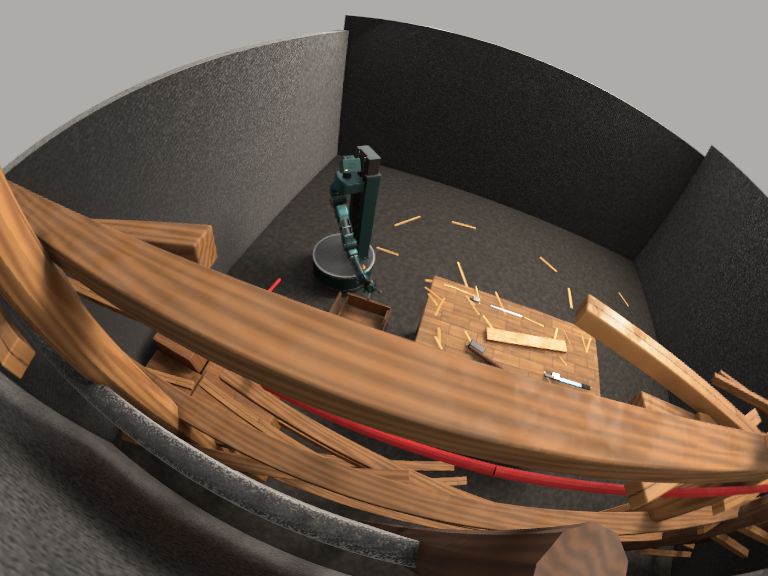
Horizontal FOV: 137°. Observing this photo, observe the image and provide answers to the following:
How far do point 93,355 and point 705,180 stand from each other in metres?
5.121

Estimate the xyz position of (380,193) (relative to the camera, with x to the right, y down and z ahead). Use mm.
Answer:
(-43, -1149, 3806)

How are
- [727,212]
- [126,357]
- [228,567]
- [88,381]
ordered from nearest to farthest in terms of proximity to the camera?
1. [88,381]
2. [126,357]
3. [228,567]
4. [727,212]

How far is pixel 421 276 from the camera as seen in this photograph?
3.004 metres

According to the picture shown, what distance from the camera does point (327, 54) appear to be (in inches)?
110.93

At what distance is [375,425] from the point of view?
9.89 inches

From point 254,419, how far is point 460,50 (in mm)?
3869

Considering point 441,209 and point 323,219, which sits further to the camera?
point 441,209

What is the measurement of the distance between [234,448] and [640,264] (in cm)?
518.7

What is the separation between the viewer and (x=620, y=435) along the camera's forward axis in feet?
0.741

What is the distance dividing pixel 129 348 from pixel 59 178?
122.6cm

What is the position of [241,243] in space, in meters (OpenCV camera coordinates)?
(-1.326, -0.414, 2.781)

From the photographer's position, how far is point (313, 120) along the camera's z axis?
3.225 meters

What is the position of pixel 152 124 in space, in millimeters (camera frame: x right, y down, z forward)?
(-1296, -915, 1313)

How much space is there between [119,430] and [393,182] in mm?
3960

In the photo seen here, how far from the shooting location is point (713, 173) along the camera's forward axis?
224.7 centimetres

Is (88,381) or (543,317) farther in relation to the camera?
(543,317)

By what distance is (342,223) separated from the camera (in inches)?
88.22

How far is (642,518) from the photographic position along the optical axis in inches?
21.56

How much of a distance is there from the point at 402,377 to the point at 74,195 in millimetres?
1751

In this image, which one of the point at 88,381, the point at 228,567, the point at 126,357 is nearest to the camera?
the point at 88,381

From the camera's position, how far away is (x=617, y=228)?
367.4cm
